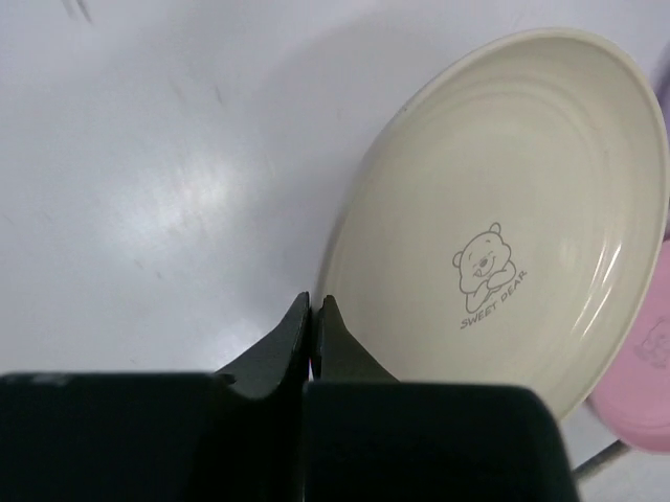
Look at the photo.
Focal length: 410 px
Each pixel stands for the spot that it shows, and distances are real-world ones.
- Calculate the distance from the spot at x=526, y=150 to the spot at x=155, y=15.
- 245 mm
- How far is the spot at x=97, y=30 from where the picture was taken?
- 260 mm
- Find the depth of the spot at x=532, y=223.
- 192 mm
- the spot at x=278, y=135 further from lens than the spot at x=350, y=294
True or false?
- True
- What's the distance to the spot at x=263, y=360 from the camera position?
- 87 mm
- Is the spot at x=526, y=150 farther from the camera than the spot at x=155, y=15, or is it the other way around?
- The spot at x=155, y=15
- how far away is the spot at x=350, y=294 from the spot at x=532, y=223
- 97 mm
